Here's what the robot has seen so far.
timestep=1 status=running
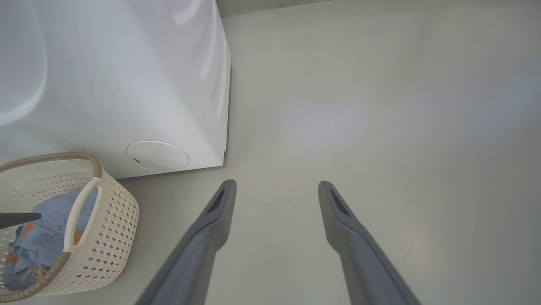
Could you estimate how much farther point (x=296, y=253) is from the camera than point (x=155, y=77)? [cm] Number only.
8.8
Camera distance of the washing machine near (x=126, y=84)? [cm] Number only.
24.6
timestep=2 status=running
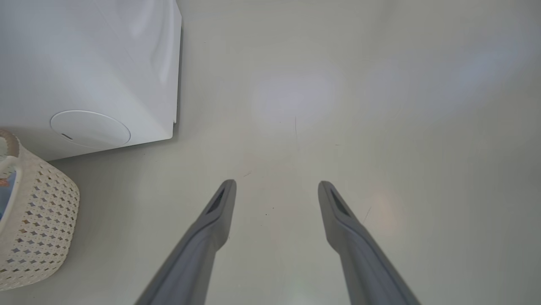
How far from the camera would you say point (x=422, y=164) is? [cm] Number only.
34.8
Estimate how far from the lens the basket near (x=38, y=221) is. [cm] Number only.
26.5
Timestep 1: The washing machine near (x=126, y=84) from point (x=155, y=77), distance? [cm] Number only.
4.0
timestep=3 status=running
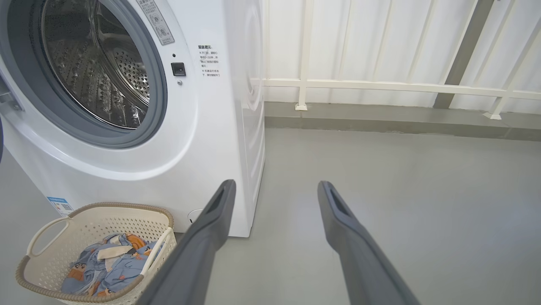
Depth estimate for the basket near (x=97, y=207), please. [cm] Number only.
51.6
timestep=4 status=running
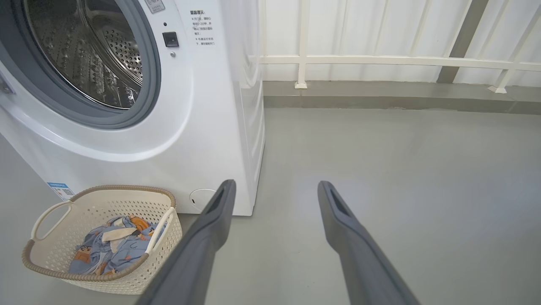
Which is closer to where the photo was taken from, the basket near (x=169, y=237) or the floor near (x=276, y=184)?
basket
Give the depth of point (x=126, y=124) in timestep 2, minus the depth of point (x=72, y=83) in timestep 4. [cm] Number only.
-13.2
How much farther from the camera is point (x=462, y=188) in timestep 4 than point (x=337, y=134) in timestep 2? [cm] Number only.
23.8
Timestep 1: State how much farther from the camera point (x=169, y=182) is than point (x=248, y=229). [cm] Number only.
7.9
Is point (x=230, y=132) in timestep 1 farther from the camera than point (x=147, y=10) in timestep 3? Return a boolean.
true
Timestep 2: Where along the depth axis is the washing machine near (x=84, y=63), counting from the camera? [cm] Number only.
22.4
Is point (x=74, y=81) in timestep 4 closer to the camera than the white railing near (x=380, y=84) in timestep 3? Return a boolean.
true
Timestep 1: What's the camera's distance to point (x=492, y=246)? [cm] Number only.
29.2
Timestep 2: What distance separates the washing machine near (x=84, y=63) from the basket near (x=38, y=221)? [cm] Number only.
22.4
